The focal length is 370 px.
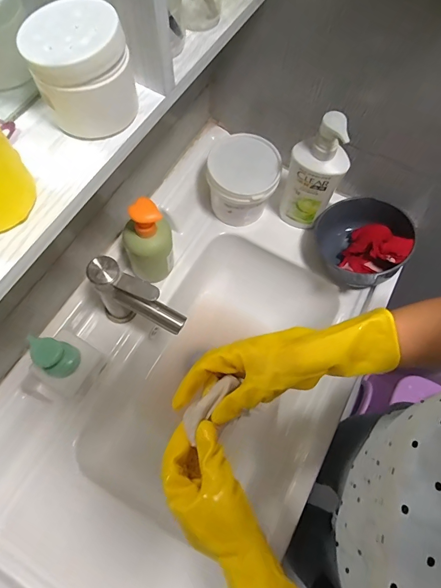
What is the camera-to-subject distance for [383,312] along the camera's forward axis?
385 millimetres

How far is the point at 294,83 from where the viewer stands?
0.588 m

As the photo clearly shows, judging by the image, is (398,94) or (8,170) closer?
(8,170)

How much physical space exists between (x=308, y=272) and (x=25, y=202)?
51.2 cm

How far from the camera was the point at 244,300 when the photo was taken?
0.761 metres

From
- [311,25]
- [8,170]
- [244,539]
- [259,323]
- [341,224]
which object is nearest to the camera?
[8,170]

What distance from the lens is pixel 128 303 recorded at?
520 mm

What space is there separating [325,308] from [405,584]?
0.485 meters

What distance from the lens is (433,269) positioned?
73.4 cm

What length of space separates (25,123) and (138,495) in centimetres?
52.8

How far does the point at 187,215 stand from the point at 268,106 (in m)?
0.244

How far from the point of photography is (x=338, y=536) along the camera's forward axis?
457 millimetres

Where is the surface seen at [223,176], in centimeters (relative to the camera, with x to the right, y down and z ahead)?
(0.5, -19.2, 59.2)

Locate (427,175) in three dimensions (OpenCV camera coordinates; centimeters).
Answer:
(33.8, -19.4, 58.8)

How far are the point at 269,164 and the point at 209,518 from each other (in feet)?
1.669

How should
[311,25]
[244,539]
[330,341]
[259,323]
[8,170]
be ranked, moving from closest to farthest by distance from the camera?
[8,170], [244,539], [330,341], [311,25], [259,323]

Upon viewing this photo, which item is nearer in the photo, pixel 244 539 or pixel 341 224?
pixel 244 539

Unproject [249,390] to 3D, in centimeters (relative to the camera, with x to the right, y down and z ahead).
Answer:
(2.9, 9.5, 37.6)

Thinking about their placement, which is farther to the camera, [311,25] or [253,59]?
[253,59]

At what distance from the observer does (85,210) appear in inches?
23.50

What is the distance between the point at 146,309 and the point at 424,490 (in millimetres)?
375

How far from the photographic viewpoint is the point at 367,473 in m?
0.426

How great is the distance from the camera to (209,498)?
350 millimetres
